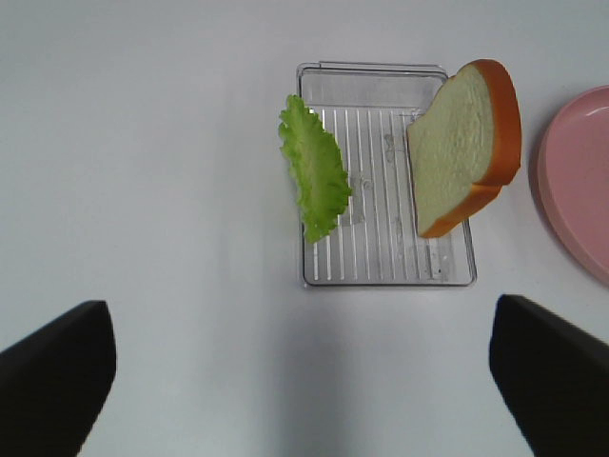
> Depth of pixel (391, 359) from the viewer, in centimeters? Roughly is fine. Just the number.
37
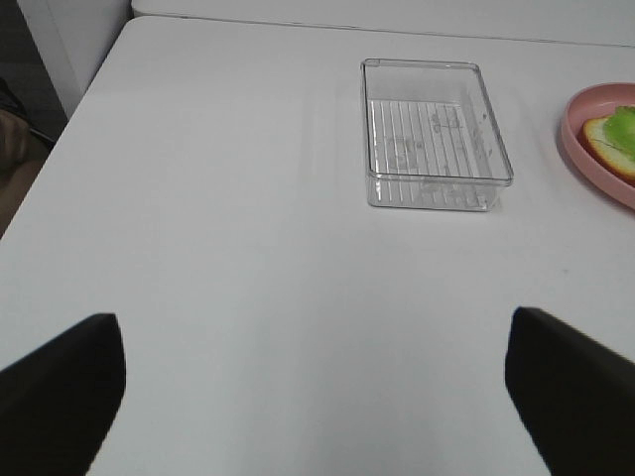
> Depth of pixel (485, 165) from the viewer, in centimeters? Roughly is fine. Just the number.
51
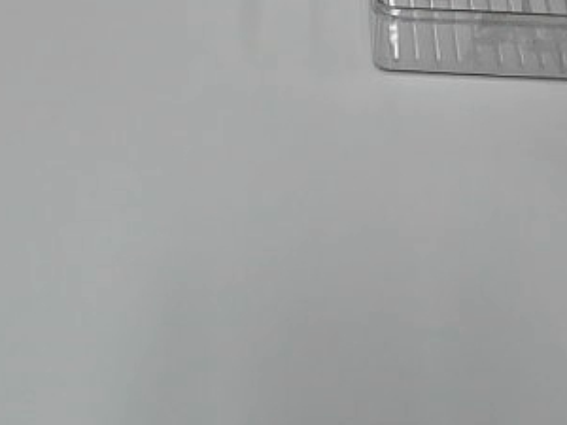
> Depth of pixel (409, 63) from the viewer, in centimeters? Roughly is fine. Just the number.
47
